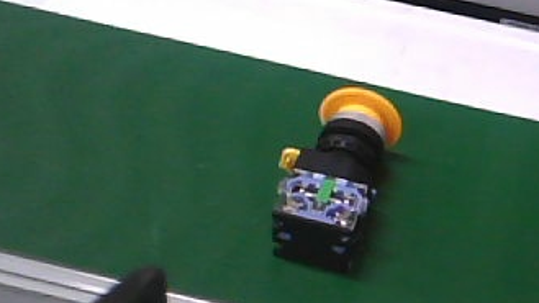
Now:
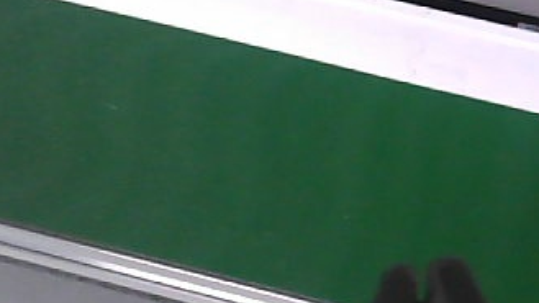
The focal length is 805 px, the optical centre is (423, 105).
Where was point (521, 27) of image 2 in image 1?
[504, 22]
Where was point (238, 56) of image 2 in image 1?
[211, 62]
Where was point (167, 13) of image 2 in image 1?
[141, 15]
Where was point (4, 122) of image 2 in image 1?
out of view
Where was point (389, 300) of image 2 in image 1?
on the gripper
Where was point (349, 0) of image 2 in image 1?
out of view
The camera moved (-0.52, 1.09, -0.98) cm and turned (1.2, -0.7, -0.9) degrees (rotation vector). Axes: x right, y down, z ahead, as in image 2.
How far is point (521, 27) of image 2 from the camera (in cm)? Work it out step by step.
Same point in image 1: (504, 22)
Lens distortion: small
Without the rotation = (504, 22) rotated by (-1.2, 0.7, 0.9) degrees = (515, 40)
Parallax in y = 40 - 27 = 13 px
Pixels from centre = 40 - 105 = -65 px
Depth = (focal length · move down - pixels from centre · move ahead) / parallax = (805 · 1.09 - (-65) · (-0.98)) / 13 = (877.45 - 63.7) / 13 = 813.75 / 13 = 62.6 cm
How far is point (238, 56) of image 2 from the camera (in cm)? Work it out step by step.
Same point in image 1: (211, 62)
Lens distortion: small
Without the rotation = (211, 62) rotated by (-1.2, 0.7, 0.9) degrees = (222, 76)
Parallax in y = 76 - 56 = 20 px
Pixels from centre = 76 - 105 = -29 px
Depth = (focal length · move down - pixels from centre · move ahead) / parallax = (805 · 1.09 - (-29) · (-0.98)) / 20 = (877.45 - 28.42) / 20 = 849.03 / 20 = 42.5 cm
